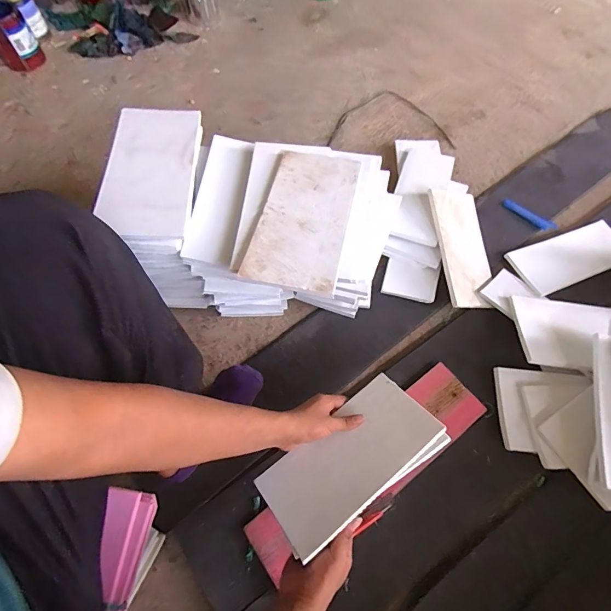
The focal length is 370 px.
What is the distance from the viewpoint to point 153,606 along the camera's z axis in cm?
61.4

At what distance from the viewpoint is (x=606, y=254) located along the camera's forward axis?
81.6cm

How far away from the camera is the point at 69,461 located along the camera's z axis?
0.338 metres

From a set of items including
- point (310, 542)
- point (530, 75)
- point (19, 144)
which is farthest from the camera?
point (530, 75)

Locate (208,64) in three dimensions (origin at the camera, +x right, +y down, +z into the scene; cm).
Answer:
(-29.1, -72.2, 112.3)

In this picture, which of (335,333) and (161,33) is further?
(161,33)

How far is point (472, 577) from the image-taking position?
2.075 ft

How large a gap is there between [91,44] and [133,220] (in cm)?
92.5

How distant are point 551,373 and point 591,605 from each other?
0.372m

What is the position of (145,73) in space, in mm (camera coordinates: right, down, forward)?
(-467, -678, 1095)

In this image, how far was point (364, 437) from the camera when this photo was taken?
1.879 ft

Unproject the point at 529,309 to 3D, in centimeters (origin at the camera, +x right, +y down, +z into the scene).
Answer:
(46.1, 0.7, 77.0)

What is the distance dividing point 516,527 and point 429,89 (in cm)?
112.2

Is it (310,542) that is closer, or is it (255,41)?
(310,542)

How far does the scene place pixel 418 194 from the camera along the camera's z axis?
868mm

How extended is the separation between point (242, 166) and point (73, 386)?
47.6 centimetres

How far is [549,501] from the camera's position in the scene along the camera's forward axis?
2.171 feet

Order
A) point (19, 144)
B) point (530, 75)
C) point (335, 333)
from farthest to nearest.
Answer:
1. point (530, 75)
2. point (19, 144)
3. point (335, 333)

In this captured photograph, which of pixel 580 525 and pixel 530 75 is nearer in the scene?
pixel 580 525

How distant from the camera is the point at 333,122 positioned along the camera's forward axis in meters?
1.066

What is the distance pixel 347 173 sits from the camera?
0.638 meters

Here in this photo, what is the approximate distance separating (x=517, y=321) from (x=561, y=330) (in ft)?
0.254

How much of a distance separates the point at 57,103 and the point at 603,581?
1.603 m
